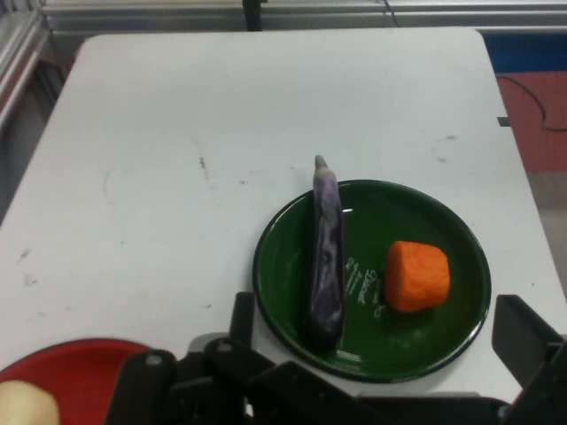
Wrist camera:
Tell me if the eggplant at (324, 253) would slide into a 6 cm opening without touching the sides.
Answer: Yes
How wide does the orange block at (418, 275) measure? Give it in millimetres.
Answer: 59 mm
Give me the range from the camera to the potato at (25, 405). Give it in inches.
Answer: 16.3 in
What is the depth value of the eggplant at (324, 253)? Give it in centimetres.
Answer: 51.0 cm
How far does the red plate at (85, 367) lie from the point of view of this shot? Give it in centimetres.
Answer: 46.9 cm
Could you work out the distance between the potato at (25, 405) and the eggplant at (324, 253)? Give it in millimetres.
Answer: 278 mm
